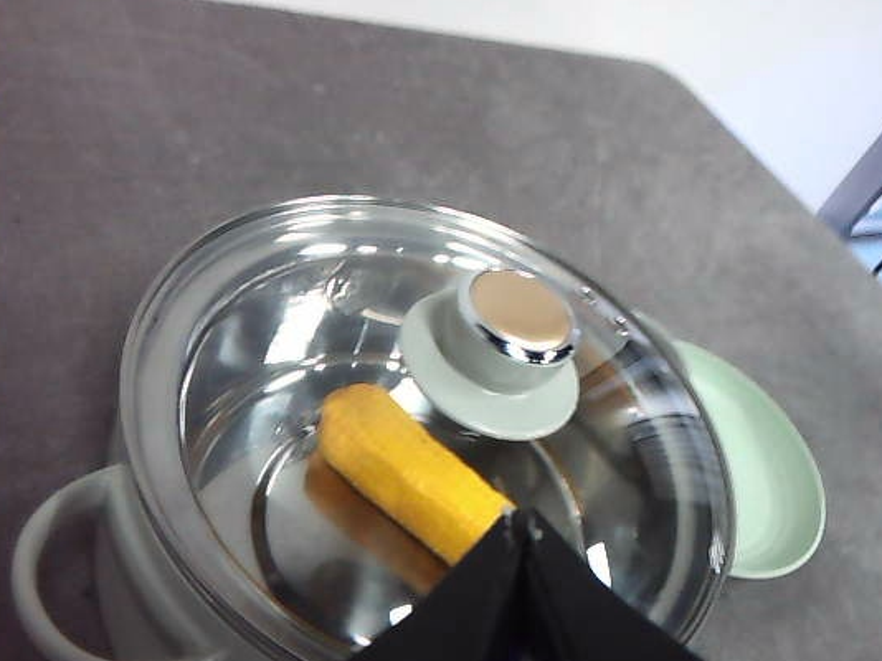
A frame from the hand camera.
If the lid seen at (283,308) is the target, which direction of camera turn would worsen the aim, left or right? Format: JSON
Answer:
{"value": "right"}
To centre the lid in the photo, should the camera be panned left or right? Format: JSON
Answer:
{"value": "left"}
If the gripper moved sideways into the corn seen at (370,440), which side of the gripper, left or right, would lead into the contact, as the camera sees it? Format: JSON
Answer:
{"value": "left"}
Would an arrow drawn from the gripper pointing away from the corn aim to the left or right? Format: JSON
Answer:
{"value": "right"}
